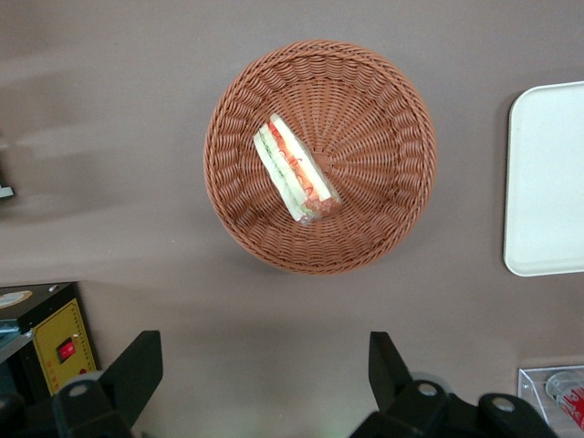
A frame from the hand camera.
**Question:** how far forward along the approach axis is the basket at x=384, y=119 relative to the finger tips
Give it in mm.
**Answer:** about 331 millimeters

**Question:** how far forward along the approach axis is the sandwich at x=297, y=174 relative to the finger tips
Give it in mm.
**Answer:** about 253 millimeters

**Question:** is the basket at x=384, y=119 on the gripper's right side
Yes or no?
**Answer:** yes

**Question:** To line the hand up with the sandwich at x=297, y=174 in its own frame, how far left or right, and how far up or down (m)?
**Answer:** right 0.018 meters, up 0.067 meters

